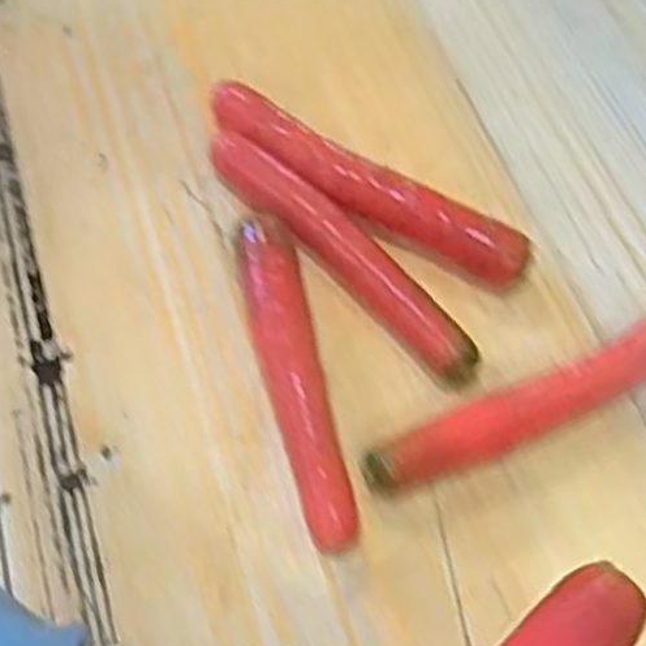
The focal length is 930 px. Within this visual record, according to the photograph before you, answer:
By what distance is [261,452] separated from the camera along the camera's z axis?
549 millimetres

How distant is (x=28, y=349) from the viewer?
0.561 metres

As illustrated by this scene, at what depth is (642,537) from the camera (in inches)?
22.05

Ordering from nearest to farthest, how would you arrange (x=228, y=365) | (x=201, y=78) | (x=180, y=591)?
(x=180, y=591), (x=228, y=365), (x=201, y=78)

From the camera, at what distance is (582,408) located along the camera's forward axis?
592 mm

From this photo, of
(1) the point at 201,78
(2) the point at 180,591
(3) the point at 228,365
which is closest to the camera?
(2) the point at 180,591

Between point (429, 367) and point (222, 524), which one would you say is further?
point (429, 367)

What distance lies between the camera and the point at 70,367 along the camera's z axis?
0.560 meters

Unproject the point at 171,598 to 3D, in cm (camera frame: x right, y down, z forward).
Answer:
(-8.3, 14.9, 50.0)

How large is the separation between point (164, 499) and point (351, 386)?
0.131 m

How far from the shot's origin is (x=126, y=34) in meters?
0.710

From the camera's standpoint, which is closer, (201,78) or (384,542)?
(384,542)

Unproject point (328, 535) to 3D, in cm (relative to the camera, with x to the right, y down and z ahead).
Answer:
(0.2, 11.5, 51.3)

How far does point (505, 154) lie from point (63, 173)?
0.330m

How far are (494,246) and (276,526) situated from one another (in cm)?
22.9

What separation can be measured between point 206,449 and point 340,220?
0.188m

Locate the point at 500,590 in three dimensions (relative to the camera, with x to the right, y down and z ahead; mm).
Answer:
(94, 146, 534)

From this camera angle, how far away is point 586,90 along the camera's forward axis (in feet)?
2.458

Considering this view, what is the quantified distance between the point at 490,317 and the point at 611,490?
0.409 ft

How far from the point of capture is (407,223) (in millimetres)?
623

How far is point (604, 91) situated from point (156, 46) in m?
0.348

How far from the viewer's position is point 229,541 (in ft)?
1.708
